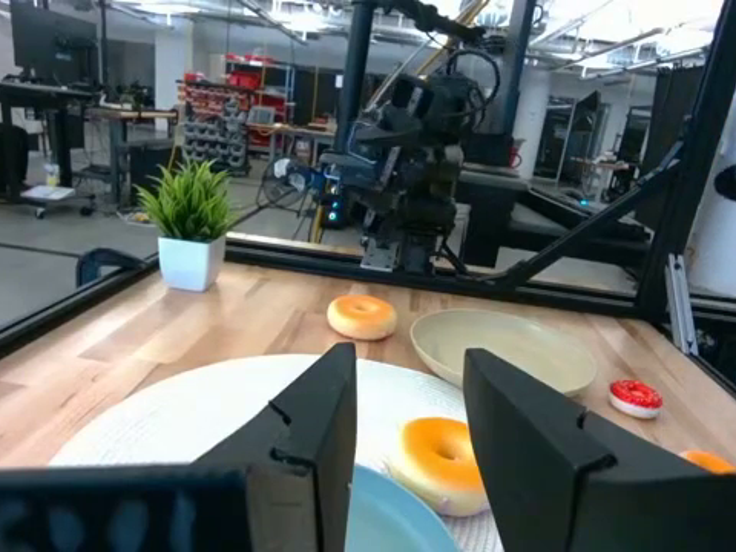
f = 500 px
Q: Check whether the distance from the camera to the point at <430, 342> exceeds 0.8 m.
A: No.
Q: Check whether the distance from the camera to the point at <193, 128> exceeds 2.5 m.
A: Yes.
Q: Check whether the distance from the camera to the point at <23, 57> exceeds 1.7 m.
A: Yes.
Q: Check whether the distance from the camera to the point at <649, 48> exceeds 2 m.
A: Yes.
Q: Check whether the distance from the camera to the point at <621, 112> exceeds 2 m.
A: Yes.
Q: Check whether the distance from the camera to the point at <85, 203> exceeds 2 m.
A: Yes.
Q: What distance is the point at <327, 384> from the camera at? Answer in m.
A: 0.09 m.
